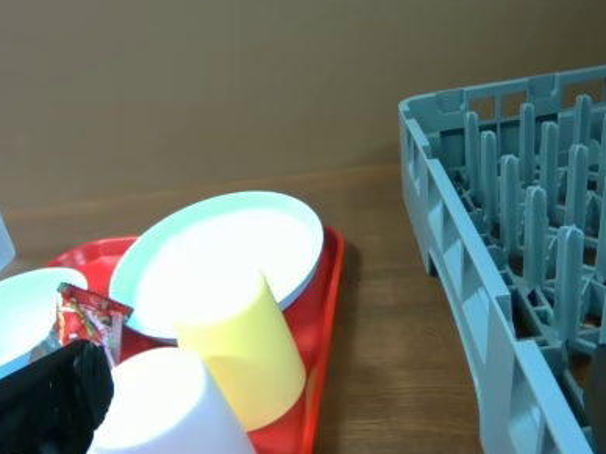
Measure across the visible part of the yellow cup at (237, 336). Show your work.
True size ≈ 9.6 cm
Opposite edges: (199, 278), (286, 411)
Size in pixels = √((286 − 199)² + (411 − 278)²) = 159 px
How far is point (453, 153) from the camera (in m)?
0.534
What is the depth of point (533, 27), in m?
0.550
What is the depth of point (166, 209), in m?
0.603
